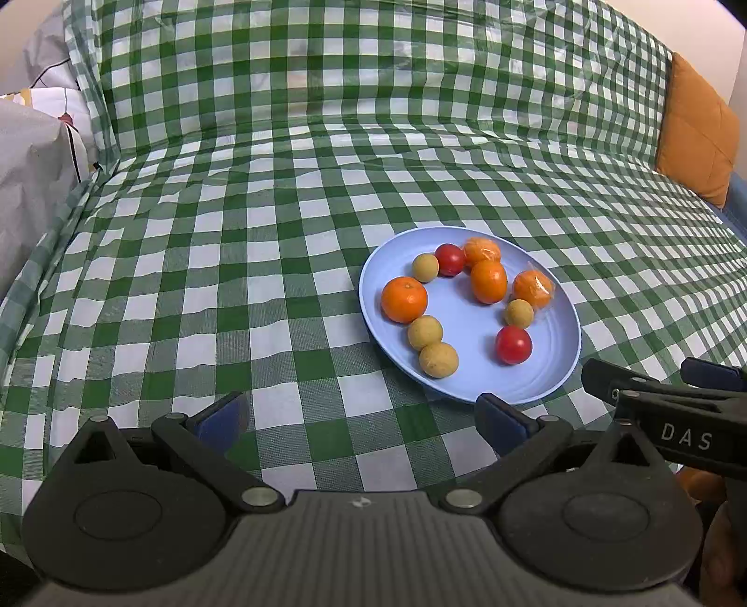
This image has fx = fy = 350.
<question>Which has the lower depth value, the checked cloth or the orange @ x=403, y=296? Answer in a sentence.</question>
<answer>Pretty sure it's the orange.</answer>
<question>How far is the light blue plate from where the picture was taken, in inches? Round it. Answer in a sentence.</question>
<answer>That's 12 inches.</answer>
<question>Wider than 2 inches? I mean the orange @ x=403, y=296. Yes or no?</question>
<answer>no</answer>
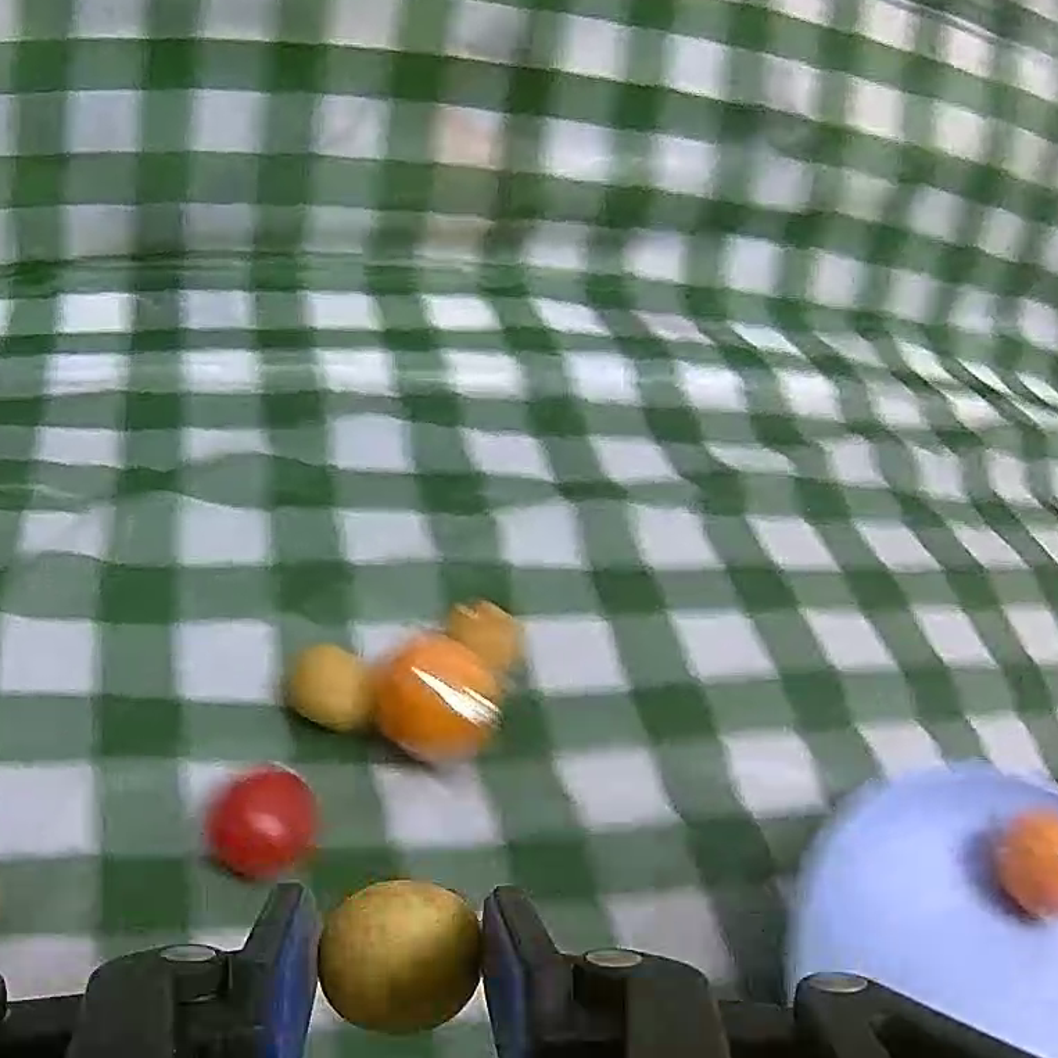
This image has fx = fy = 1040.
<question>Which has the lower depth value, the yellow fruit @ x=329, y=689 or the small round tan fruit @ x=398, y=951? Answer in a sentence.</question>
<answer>Pretty sure it's the small round tan fruit.</answer>
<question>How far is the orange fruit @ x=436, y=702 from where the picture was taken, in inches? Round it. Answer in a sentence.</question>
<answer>That's 12 inches.</answer>
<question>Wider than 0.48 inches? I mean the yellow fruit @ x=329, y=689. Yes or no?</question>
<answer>yes</answer>
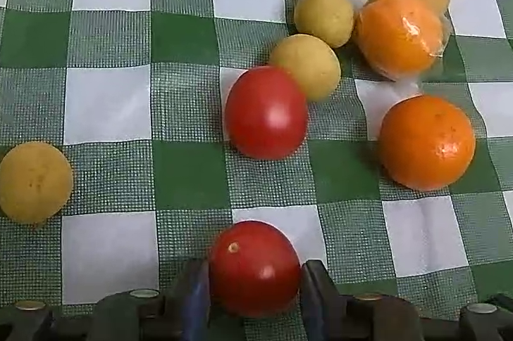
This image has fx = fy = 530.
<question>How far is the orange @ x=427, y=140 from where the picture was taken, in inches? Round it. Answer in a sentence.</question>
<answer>That's 7 inches.</answer>
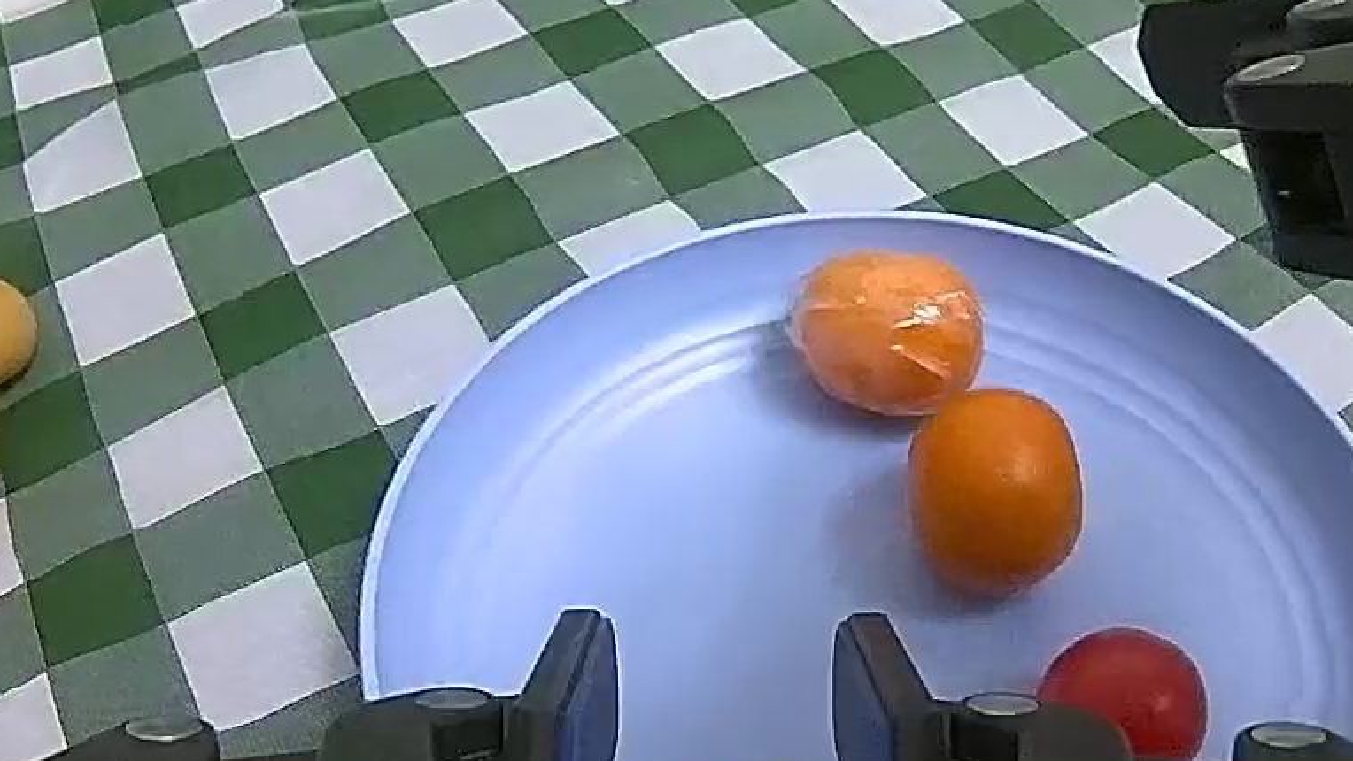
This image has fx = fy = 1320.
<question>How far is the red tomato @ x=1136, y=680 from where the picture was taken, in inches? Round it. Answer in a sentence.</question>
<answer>That's 8 inches.</answer>
